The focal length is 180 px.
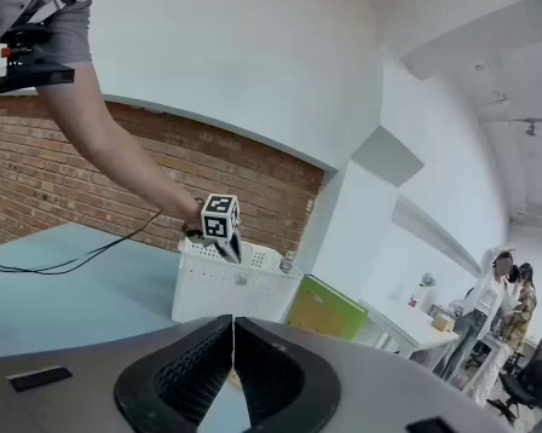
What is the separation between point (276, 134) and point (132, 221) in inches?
32.12

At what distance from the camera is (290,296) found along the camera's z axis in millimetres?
490

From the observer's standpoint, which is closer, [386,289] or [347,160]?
[347,160]

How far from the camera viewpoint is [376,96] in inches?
29.49

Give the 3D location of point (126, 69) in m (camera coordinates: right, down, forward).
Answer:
(-0.597, -0.678, 0.533)

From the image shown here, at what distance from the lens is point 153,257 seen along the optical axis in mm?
695

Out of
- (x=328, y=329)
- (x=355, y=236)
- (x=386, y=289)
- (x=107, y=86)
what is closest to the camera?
(x=328, y=329)

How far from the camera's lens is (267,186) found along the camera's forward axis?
960mm

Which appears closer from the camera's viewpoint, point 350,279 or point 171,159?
point 171,159

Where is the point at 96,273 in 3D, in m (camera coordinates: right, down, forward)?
(-0.553, 0.183, 0.406)

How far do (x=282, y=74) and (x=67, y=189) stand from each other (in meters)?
1.25

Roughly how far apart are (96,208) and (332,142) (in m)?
1.25

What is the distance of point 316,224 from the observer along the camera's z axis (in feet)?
3.24

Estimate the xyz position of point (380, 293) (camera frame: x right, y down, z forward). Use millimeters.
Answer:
(915, 604, 1370)

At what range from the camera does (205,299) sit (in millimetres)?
407

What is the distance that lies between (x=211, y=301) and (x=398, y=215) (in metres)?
1.42

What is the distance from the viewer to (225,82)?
0.69m

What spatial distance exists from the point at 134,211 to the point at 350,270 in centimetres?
117.5

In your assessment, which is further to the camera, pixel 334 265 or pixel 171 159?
pixel 334 265

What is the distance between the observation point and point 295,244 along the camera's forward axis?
1067mm

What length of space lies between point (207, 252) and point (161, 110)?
67.1 centimetres

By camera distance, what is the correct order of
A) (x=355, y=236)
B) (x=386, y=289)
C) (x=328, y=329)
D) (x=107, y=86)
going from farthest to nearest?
1. (x=386, y=289)
2. (x=355, y=236)
3. (x=107, y=86)
4. (x=328, y=329)

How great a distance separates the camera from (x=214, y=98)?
68.7cm
